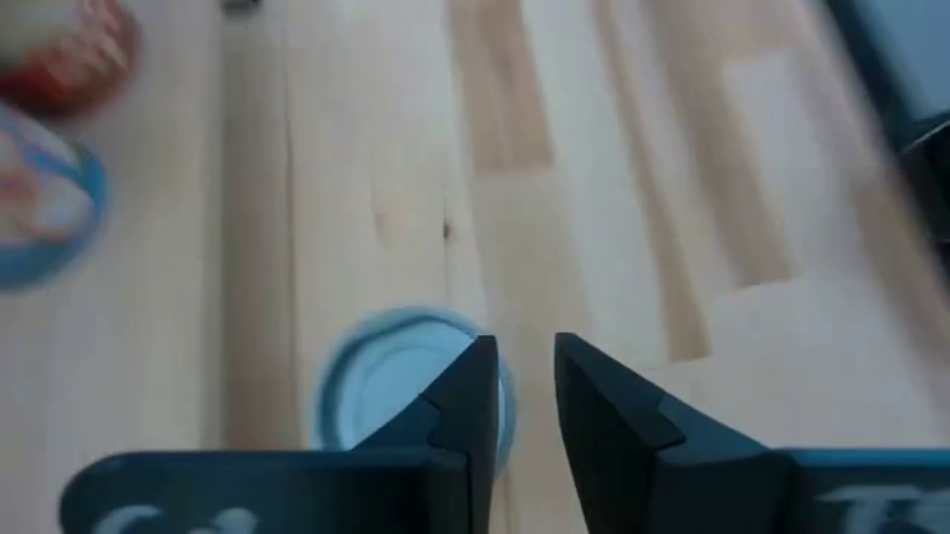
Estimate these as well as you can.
If the gripper sweeps from the far right of the camera view to the far left, does it pass the orange corn-labelled can at column 67, row 37 after or before passing its current position?
[1] before [2] after
[2] after
If a tool sits on the right side of the shorter teal can at column 51, row 171 in the camera's view and pushes it sideways, will the shorter teal can at column 51, row 171 move away from the gripper?
[1] yes [2] no
[1] yes
